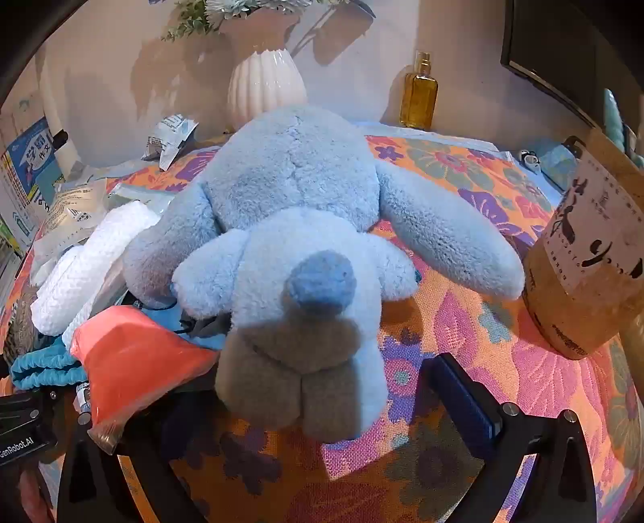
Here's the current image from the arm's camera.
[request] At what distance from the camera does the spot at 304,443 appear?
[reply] 8.8 cm
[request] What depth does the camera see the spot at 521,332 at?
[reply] 11.2 cm
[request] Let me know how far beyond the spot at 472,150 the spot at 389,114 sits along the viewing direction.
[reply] 6.5 cm
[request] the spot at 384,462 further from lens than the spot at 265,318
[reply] yep
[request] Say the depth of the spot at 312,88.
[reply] 28.1 cm
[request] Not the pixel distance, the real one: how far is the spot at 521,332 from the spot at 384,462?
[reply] 10.7 cm
